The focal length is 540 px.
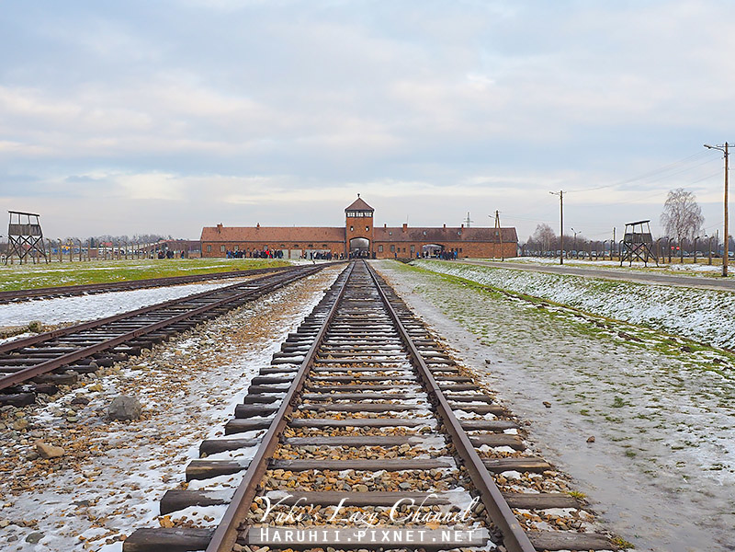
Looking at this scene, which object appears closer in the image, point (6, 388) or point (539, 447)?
point (539, 447)

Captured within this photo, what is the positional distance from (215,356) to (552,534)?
23.4 feet

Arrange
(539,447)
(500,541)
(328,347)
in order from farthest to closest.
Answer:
1. (328,347)
2. (539,447)
3. (500,541)

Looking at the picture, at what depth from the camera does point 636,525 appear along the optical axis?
3.59 m

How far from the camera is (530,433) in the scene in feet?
18.0

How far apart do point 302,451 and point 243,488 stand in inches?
43.8

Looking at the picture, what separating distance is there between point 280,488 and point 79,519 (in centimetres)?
137

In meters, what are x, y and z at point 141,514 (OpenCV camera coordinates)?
(-1.56, 1.64, 3.71)

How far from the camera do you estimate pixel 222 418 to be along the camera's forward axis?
5.84 m

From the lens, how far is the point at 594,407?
6547 mm

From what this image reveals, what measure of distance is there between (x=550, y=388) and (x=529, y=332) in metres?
5.38

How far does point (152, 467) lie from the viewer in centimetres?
454

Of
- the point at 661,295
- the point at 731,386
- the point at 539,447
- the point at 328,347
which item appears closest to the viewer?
the point at 539,447

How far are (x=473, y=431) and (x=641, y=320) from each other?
39.8 ft

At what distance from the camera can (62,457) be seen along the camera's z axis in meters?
4.82

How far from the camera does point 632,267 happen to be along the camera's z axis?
137 feet

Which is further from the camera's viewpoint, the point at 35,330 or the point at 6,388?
the point at 35,330

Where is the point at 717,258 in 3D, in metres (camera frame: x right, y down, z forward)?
(39.54, -2.03, 61.12)

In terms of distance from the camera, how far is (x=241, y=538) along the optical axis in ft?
10.5

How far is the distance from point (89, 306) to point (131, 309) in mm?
1699

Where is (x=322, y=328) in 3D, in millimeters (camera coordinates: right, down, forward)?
(-935, 1086, 11109)

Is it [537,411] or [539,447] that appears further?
[537,411]

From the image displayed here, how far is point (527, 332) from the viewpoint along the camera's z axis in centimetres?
1270
